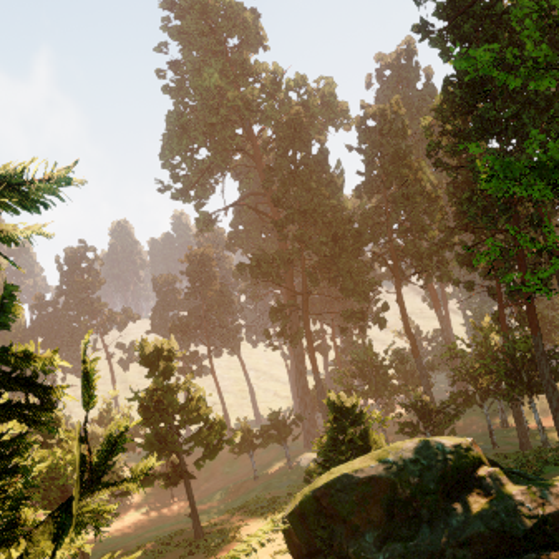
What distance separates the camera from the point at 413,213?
44740 millimetres

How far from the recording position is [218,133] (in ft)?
173

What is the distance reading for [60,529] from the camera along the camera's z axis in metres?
2.18

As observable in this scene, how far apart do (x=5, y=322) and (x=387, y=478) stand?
10.7 m

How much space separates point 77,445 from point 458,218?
37852 mm

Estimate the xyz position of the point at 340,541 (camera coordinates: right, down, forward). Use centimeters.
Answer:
(146, 623, 1201)

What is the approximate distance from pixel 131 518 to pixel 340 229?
3122 cm

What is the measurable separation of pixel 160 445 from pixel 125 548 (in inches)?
473

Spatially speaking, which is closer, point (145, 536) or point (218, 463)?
point (145, 536)

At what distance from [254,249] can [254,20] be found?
25.6 m

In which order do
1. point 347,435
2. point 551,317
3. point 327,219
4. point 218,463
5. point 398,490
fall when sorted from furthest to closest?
point 551,317 > point 218,463 > point 327,219 > point 347,435 > point 398,490

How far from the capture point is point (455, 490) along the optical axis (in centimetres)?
1171

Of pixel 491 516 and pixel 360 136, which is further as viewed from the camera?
pixel 360 136

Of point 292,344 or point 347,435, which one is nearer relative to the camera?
point 347,435

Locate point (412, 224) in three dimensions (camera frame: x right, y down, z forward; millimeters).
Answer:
(11684, -4648, 46473)

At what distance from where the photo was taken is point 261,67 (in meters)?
53.7

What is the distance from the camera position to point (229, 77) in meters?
50.5

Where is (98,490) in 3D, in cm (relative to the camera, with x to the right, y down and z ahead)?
(-91, 107, 265)

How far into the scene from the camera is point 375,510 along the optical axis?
11813mm

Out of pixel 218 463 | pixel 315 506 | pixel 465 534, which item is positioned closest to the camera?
pixel 465 534

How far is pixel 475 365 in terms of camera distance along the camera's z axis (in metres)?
39.0

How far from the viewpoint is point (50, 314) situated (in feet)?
257

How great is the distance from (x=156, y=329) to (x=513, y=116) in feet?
199
